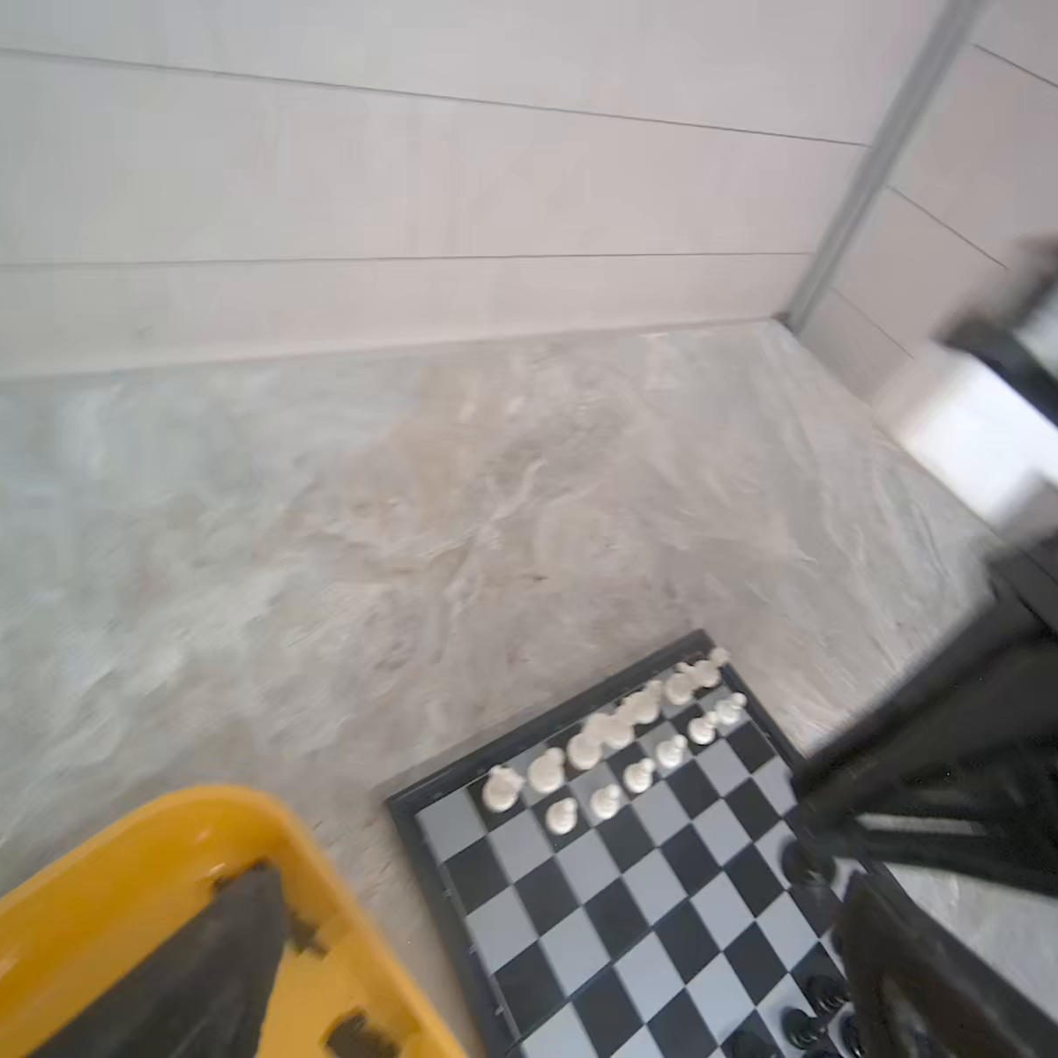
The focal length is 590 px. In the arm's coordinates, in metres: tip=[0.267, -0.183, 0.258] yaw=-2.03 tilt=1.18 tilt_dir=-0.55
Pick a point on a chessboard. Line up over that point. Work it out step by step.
Chessboard: pixel (633, 938)
Spot straight below the gripper: (447, 1024)
Gap right in the image ≈ 0.095 m
Gap up in the image ≈ 0.038 m
Image right, in the arm's axes = (cos(yaw), sin(yaw)) = (cos(-2.03), sin(-2.03)) = (-0.443, -0.896)
Image up, in the arm's axes = (-sin(yaw), cos(yaw)) = (0.896, -0.443)
Move = gap right × image right + gap up × image up = 0.095 × (-0.443, -0.896) + 0.038 × (0.896, -0.443) = (-0.008, -0.102) m
New position = tip + move = (0.267, -0.183) + (-0.008, -0.102) = (0.259, -0.285) m
Length of the move = √((-0.008)² + (-0.102)²) = 0.102 m
Lined up before the move (within 0.02 m)? 0.102 ≥ 0.02, so no
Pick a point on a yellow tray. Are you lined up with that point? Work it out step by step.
Yellow tray: pixel (28, 964)
Spot straight below the gripper: (447, 1024)
Gap right in the image ≈ -0.177 m
Gap up in the image ≈ 0.022 m
Image right, in the arm's axes = (cos(yaw), sin(yaw)) = (cos(-2.03), sin(-2.03)) = (-0.443, -0.896)
Image up, in the arm's axes = (-sin(yaw), cos(yaw)) = (0.896, -0.443)
Move = gap right × image right + gap up × image up = -0.177 × (-0.443, -0.896) + 0.022 × (0.896, -0.443) = (0.098, 0.149) m
New position = tip + move = (0.267, -0.183) + (0.098, 0.149) = (0.365, -0.034) m
Length of the move = √(0.098² + 0.149²) = 0.178 m
Lined up (within 0.02 m)? 0.178 ≥ 0.02, so no
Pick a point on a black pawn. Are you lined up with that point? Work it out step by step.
Black pawn: pixel (798, 1023)
Spot straight below the gripper: (447, 1024)
Gap right in the image ≈ 0.178 m
Gap up in the image ≈ 0.004 m
Image right, in the arm's axes = (cos(yaw), sin(yaw)) = (cos(-2.03), sin(-2.03)) = (-0.443, -0.896)
Image up, in the arm's axes = (-sin(yaw), cos(yaw)) = (0.896, -0.443)
Move = gap right × image right + gap up × image up = 0.178 × (-0.443, -0.896) + 0.004 × (0.896, -0.443) = (-0.075, -0.161) m
New position = tip + move = (0.267, -0.183) + (-0.075, -0.161) = (0.192, -0.344) m
Length of the move = √((-0.075)² + (-0.161)²) = 0.178 m
Lined up (within 0.02 m)? 0.178 ≥ 0.02, so no
